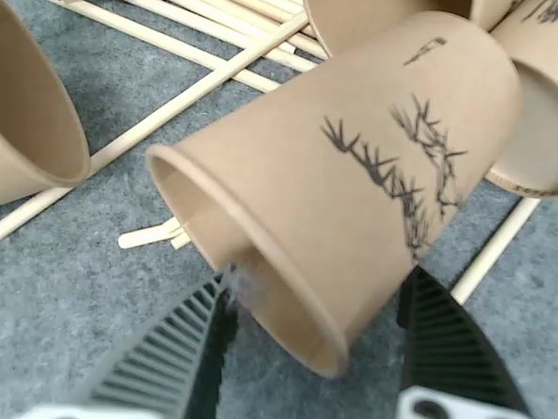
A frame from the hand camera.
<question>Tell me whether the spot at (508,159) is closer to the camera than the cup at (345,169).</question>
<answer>No</answer>
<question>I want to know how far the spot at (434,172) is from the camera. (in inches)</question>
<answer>~3.9 inches</answer>
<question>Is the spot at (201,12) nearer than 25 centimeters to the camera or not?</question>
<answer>Yes</answer>
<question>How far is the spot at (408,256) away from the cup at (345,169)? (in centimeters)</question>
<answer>~2.6 centimeters</answer>
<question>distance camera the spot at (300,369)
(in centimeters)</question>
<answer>~14.8 centimeters</answer>
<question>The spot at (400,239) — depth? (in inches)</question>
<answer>~3.7 inches</answer>
